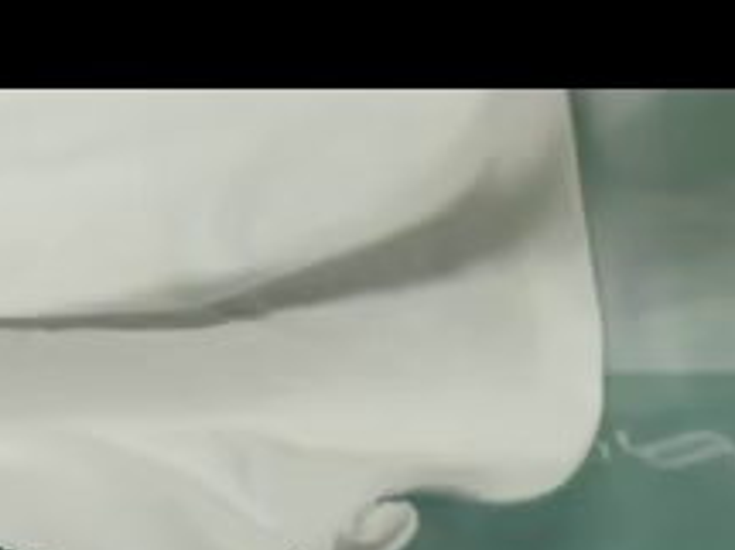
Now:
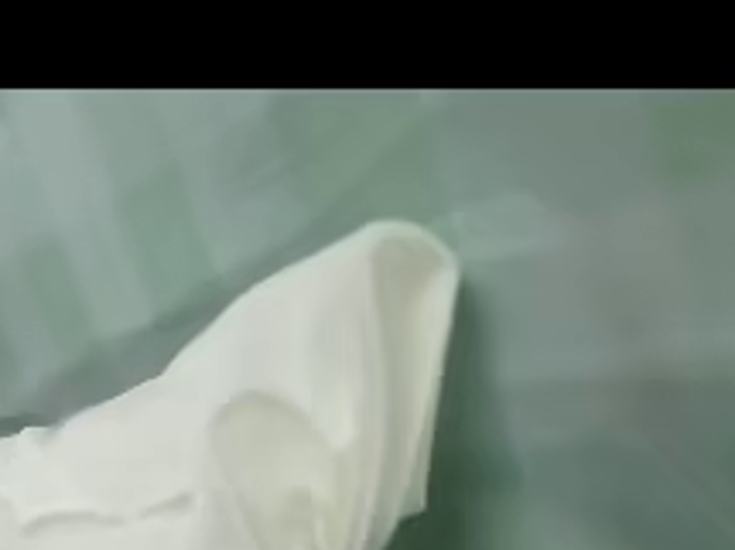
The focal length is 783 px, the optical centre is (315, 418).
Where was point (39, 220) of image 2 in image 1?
out of view
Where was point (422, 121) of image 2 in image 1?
out of view
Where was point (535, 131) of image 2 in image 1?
out of view
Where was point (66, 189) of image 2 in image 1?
out of view
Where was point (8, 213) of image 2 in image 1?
out of view
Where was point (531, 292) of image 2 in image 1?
out of view
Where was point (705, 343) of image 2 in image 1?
out of view
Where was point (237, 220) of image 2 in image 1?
out of view
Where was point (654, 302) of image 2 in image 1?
out of view
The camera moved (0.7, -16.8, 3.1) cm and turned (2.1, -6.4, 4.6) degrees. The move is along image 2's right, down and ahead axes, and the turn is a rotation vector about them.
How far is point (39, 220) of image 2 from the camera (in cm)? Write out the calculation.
In image 1: out of view, so can't triangulate
Depth ≈ 26.7 cm
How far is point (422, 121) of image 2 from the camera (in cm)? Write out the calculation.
In image 1: out of view, so can't triangulate
Depth ≈ 14.4 cm
